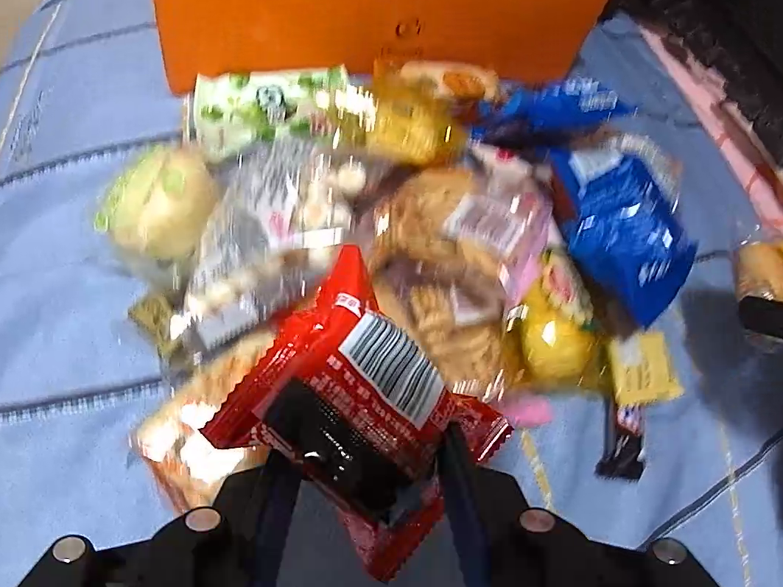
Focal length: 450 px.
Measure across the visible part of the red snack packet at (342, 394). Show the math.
Real size ≈ 4.9 cm
Edges: (276, 339), (432, 468)
Size in the image = √((432 − 276)² + (468 − 339)²) = 202 px
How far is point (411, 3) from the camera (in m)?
0.244
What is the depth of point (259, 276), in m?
0.163
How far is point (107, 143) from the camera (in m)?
0.248
